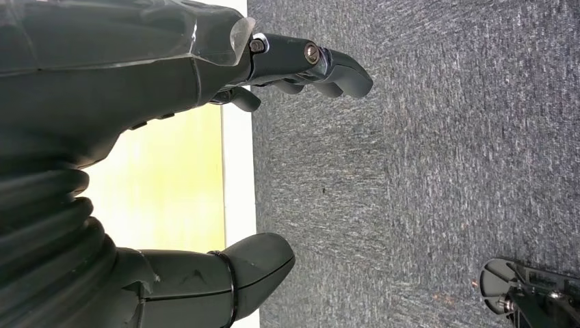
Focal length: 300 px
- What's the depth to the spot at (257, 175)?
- 49.9 inches.
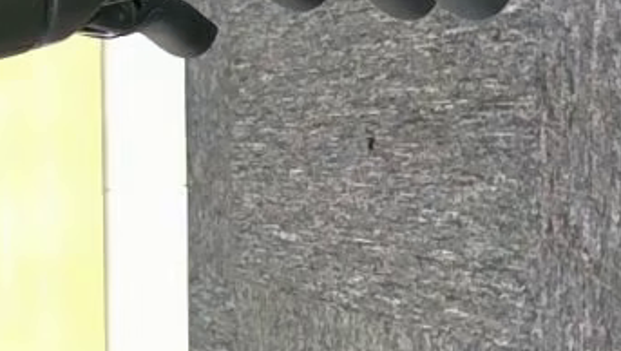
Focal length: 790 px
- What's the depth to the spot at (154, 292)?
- 51.8 inches.
